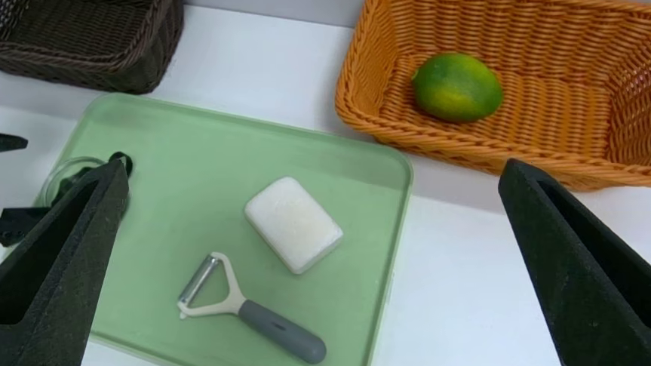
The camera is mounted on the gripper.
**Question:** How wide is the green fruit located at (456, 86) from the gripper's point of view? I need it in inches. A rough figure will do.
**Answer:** 3 inches

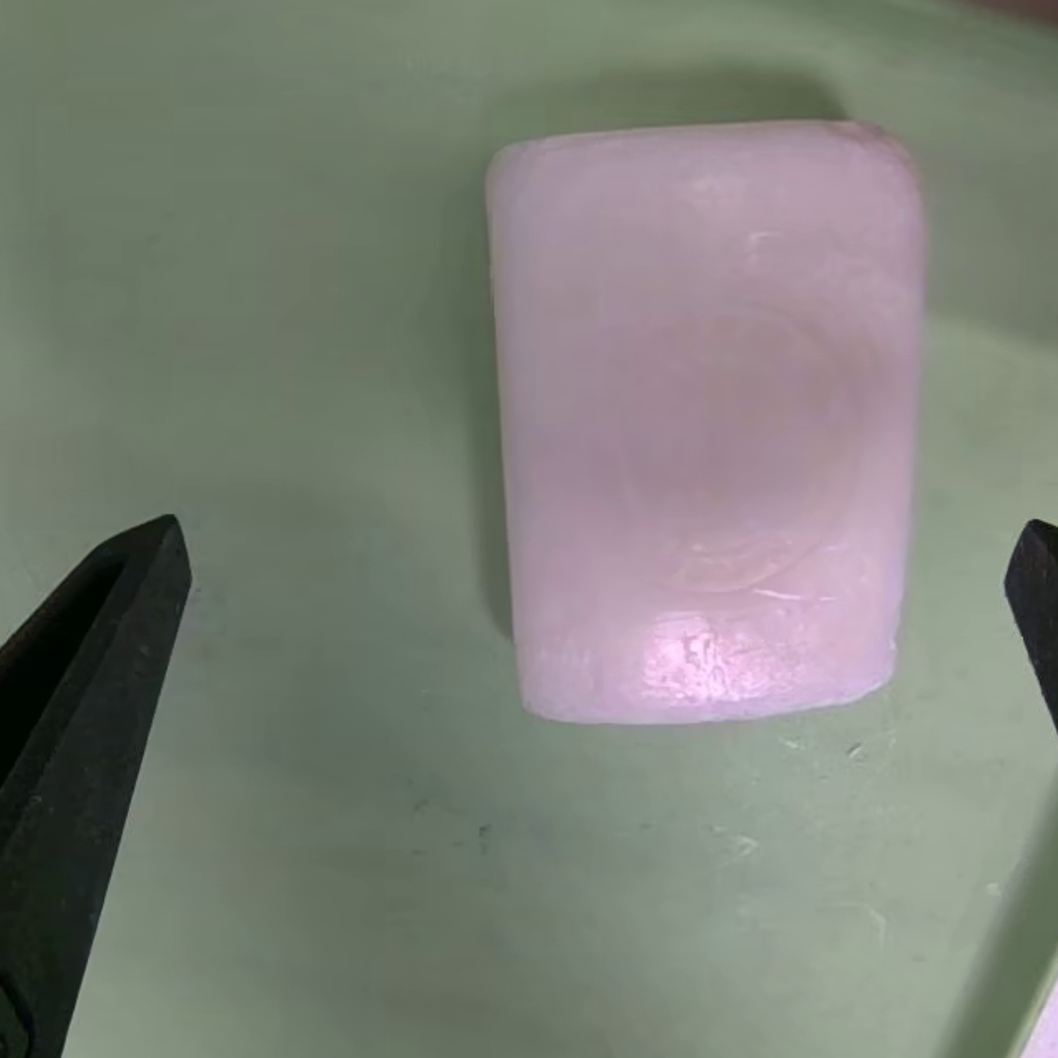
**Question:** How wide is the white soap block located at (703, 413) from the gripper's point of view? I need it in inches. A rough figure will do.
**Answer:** 2 inches

